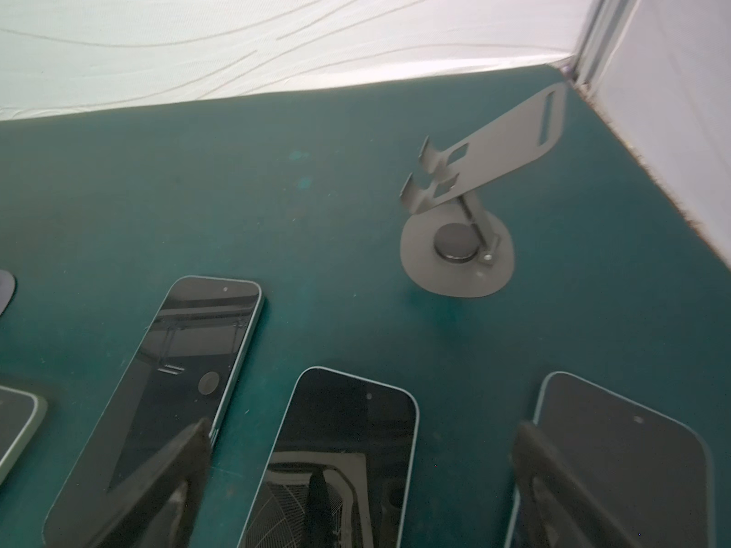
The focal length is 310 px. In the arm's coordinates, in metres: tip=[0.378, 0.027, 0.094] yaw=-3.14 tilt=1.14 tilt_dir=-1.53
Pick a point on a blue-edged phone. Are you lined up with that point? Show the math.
Blue-edged phone: at (343, 455)
Where the gripper would land, going straight down: (369, 476)
Error right in the picture ≈ -0.013 m
Error up in the picture ≈ 0.009 m
Picture right, in the arm's axes = (cos(yaw), sin(yaw)) = (cos(-3.14), sin(-3.14)) = (-1.000, -0.002)
Picture up, in the arm's axes = (-sin(yaw), cos(yaw)) = (0.002, -1.000)
Move = error right * picture right + error up * picture up = -0.013 * (-1.000, -0.002) + 0.009 * (0.002, -1.000) = (0.013, -0.009) m
New position = tip + move = (0.378, 0.027) + (0.013, -0.009) = (0.391, 0.018) m
Length of the move = sqrt(0.013^2 + (-0.009)^2) = 0.016 m
Lined up (within 0.02 m)? 0.016 < 0.02, so yes
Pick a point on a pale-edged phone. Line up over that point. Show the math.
Pale-edged phone: at (187, 361)
Where the gripper would land, going straight down: (369, 476)
Error right in the picture ≈ -0.118 m
Error up in the picture ≈ 0.059 m
Picture right, in the arm's axes = (cos(yaw), sin(yaw)) = (cos(-3.14), sin(-3.14)) = (-1.000, -0.002)
Picture up, in the arm's axes = (-sin(yaw), cos(yaw)) = (0.002, -1.000)
Move = error right * picture right + error up * picture up = -0.118 * (-1.000, -0.002) + 0.059 * (0.002, -1.000) = (0.118, -0.059) m
New position = tip + move = (0.378, 0.027) + (0.118, -0.059) = (0.496, -0.032) m
Length of the move = sqrt(0.118^2 + (-0.059)^2) = 0.132 m
Already lined up (within 0.02 m)? 0.132 >= 0.02, so no
